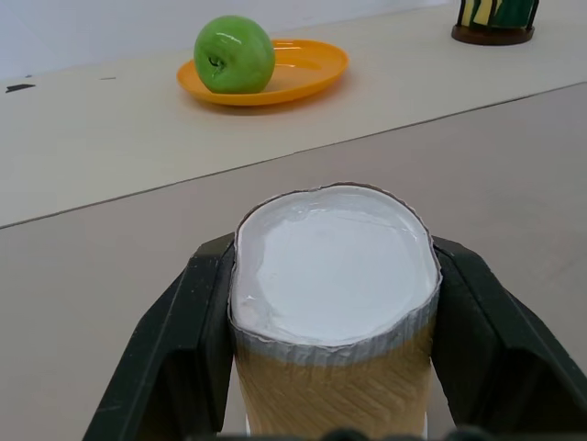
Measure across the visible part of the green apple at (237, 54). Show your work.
Physical size ≈ 7.5 cm
Opposite edges: (193, 54), (274, 54)
Apparent size = 274 − 193 = 81 px
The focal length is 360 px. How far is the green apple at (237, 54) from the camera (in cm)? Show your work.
Distance from the camera = focal length × physical size ÷ apparent size = 360 × 7.5 ÷ 81 = 33.3 cm
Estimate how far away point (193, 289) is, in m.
0.071
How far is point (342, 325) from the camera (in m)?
0.069
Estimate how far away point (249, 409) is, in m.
0.086
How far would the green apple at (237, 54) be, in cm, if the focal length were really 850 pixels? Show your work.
Distance from the camera = focal length × physical size ÷ apparent size = 850 × 7.5 ÷ 81 = 78.7 cm
